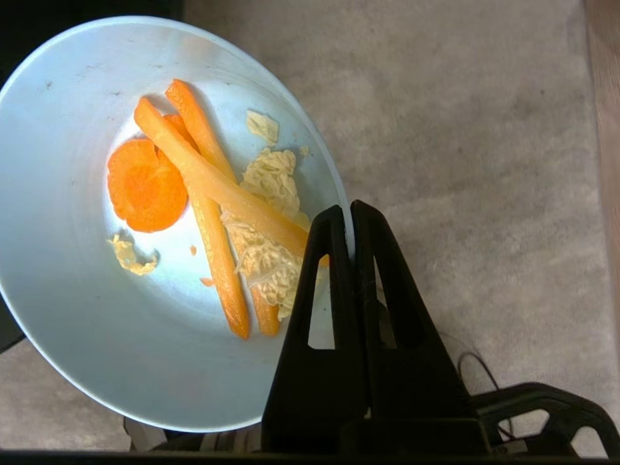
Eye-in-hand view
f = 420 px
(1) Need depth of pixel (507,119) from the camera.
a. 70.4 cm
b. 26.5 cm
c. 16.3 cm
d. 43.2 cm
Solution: a
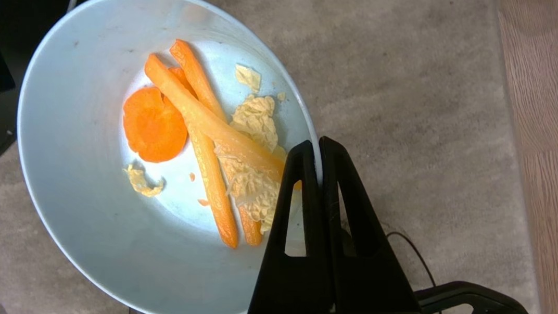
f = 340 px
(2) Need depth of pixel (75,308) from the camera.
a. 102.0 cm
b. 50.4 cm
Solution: a
